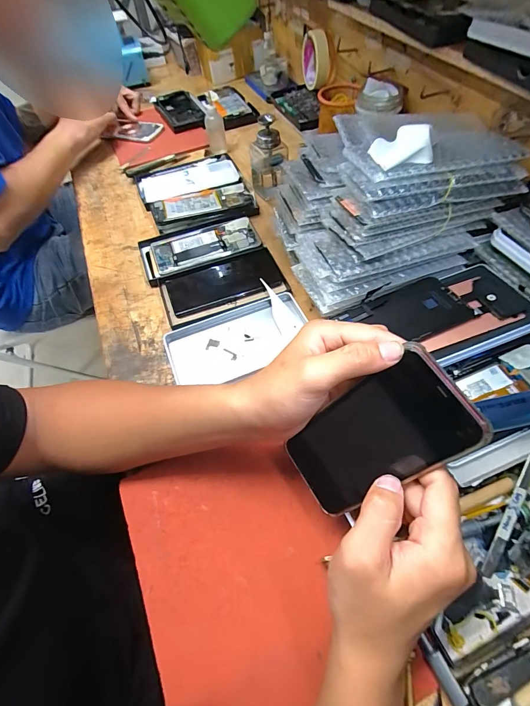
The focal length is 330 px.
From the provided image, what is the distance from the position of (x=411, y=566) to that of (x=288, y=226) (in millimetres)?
392

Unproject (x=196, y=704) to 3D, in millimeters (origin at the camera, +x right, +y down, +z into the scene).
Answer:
(-51, 262, 247)

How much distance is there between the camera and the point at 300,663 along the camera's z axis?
253 millimetres

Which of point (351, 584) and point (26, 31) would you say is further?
point (26, 31)

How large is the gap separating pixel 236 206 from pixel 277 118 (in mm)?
357

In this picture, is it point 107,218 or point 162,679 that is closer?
point 162,679

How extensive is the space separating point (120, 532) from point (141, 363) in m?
0.218

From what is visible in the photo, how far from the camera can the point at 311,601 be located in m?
0.277

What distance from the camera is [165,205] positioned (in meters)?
0.557

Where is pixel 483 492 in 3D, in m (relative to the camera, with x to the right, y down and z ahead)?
(0.202, 0.129, 0.306)

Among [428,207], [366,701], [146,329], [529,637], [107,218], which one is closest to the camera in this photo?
[366,701]

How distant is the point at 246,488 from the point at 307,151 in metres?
0.413

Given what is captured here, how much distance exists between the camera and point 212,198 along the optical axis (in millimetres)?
558

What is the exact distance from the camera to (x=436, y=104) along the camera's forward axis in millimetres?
490

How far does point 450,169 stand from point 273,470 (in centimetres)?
34.7

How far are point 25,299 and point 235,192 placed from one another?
19.46 inches

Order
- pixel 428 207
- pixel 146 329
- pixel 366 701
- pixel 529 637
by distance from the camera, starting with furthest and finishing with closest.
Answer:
1. pixel 146 329
2. pixel 428 207
3. pixel 529 637
4. pixel 366 701

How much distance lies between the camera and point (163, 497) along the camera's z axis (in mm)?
326

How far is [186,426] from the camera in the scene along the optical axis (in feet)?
0.913

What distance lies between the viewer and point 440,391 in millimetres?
213

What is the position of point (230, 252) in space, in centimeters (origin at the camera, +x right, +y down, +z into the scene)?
(-5.3, -15.5, 50.5)

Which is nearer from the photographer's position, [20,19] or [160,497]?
[160,497]

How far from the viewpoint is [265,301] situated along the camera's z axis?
17.97 inches
